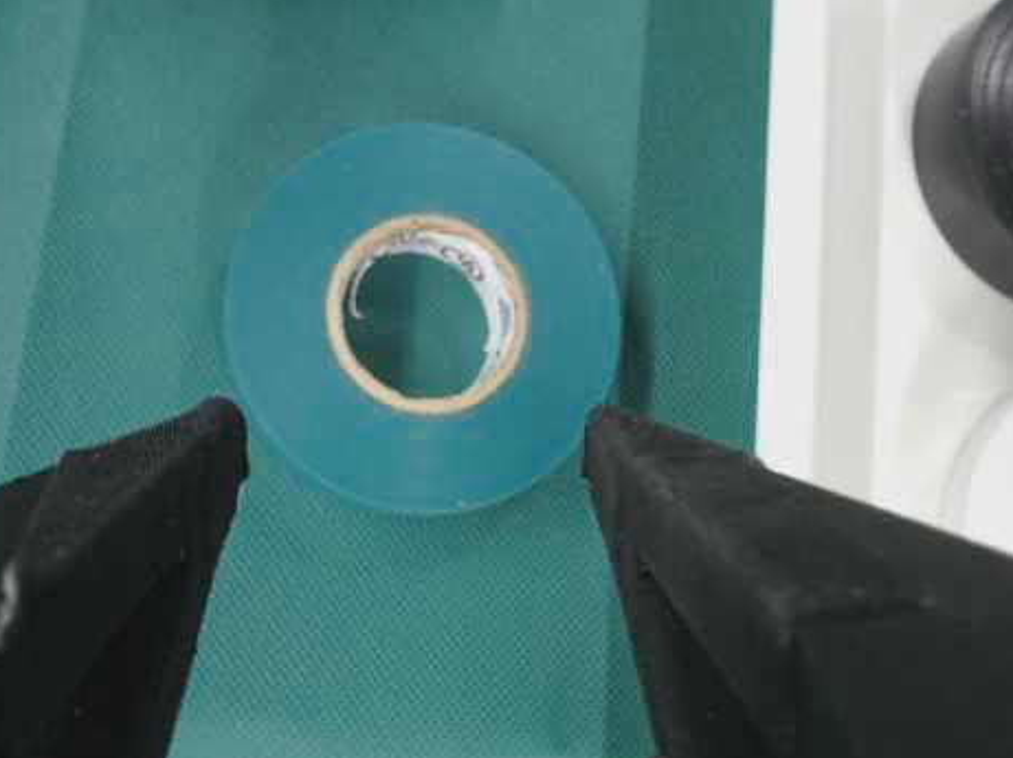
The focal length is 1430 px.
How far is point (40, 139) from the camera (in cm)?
26.3
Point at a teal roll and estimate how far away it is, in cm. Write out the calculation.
Pixel: (449, 194)
Edges: (315, 479), (528, 159)
Span in pixels = √((528 - 315)² + (479 - 159)²) = 384 px
True span ≈ 7.1 cm
Distance = focal length × true span / span in pixels = 1430 × 7.1 / 384 = 26.4 cm
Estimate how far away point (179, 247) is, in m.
0.27
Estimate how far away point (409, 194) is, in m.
0.26
